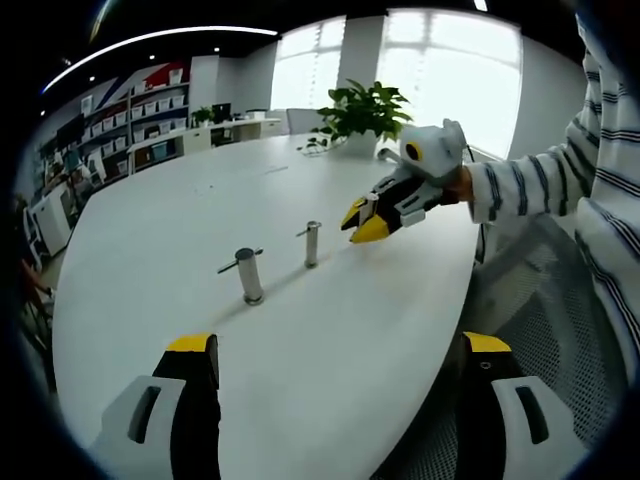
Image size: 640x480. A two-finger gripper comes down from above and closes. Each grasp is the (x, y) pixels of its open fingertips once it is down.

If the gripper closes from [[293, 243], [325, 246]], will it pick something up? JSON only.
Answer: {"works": true}

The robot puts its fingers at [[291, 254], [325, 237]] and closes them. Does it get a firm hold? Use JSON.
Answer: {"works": true}

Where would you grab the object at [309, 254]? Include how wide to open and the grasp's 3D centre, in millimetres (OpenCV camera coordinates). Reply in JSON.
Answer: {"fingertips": [[295, 240], [327, 249]], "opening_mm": 44, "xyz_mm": [-31, 0, 268]}

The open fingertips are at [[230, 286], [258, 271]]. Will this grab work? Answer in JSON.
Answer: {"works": false, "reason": "too_narrow"}

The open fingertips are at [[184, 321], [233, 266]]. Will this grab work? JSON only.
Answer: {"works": false, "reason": "slips"}

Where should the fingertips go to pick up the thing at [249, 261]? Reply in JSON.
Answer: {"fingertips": [[217, 296], [269, 263]]}

